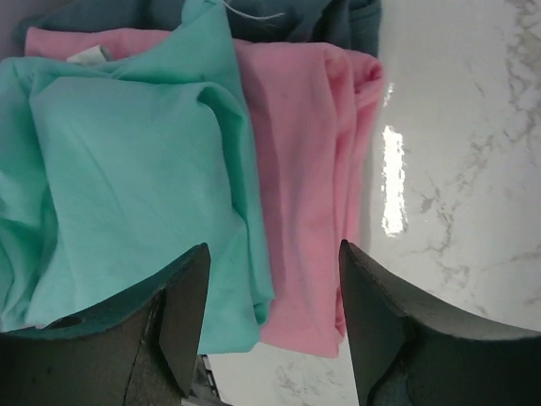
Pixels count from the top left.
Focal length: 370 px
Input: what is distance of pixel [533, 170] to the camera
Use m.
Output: It's about 0.198 m away.
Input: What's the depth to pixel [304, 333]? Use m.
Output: It's roughly 0.225 m from the lens.
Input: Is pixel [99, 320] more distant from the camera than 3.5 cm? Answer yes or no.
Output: yes
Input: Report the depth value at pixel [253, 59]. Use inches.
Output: Approximately 6.6 in.
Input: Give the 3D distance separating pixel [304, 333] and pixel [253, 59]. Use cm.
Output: approx 15.9 cm
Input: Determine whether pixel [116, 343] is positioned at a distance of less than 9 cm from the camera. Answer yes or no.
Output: yes
